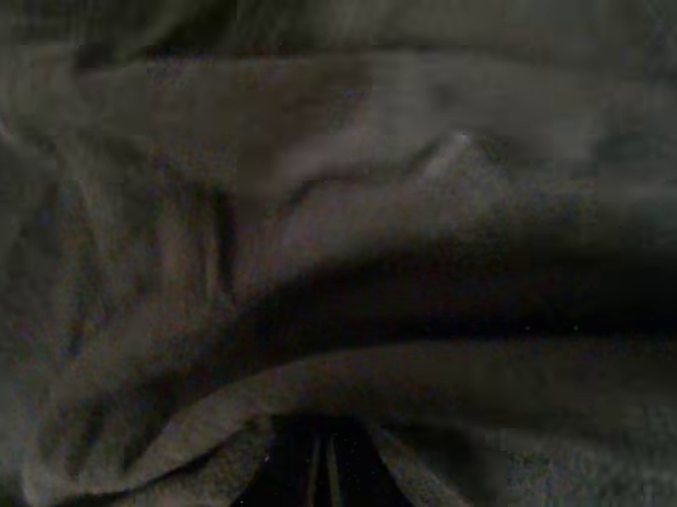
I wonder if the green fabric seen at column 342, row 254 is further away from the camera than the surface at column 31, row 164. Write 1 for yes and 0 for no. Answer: 0
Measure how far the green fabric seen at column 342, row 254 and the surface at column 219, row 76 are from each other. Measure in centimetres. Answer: ~5.4 cm
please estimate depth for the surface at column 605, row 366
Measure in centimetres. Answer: Maybe 8.8 cm.
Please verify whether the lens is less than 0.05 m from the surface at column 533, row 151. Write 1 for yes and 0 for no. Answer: 0
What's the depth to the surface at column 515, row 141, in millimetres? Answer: The depth is 93 mm.
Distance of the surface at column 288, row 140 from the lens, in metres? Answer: Depth: 0.106 m.
